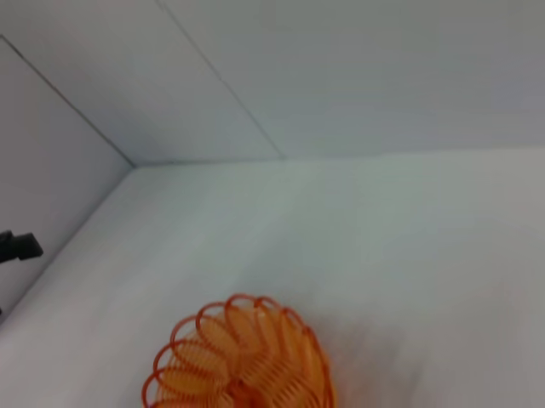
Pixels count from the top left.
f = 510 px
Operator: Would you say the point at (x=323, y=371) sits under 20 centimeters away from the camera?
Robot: no
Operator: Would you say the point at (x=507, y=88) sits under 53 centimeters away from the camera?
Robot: yes
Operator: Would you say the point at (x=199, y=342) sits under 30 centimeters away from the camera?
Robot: no
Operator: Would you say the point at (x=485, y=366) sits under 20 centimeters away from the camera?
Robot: no
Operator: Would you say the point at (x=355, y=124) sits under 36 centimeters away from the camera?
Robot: no
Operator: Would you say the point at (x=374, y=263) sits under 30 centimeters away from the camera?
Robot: no
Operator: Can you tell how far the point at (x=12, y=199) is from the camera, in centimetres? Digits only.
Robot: 76.3
